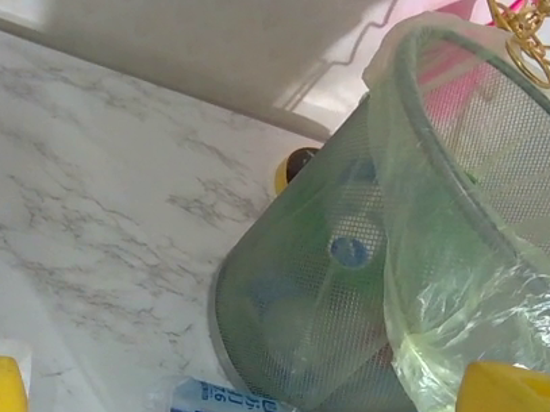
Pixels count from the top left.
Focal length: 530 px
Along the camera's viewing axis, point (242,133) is 67.5 cm out.
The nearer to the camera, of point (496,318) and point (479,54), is point (496,318).
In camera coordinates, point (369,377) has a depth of 37.8 cm.
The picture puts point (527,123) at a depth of 47.6 cm.
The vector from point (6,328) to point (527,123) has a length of 46.0 cm.
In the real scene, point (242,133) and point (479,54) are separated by 31.3 cm, point to point.
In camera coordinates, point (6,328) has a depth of 37.6 cm.
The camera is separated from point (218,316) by 47.4 cm.
